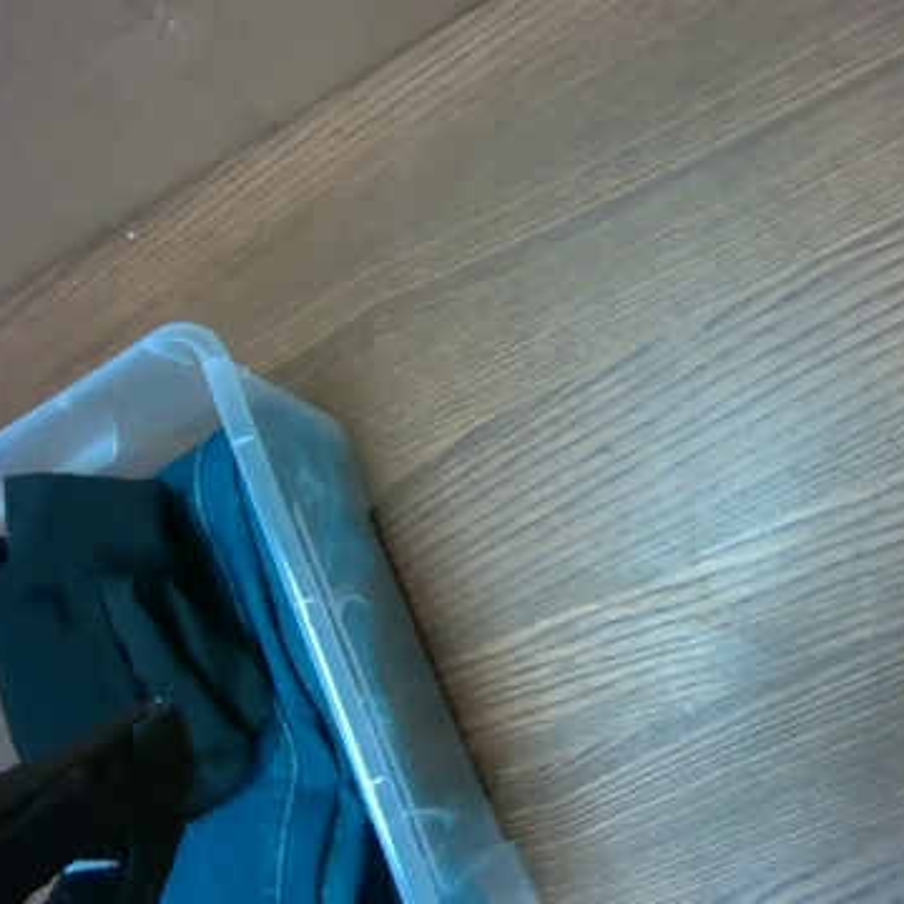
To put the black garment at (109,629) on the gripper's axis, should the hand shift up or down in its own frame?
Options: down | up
down
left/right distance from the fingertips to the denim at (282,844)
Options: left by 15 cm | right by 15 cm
left by 15 cm
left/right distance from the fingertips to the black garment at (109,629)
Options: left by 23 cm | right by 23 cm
left by 23 cm
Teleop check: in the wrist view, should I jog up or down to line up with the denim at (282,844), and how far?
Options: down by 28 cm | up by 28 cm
down by 28 cm
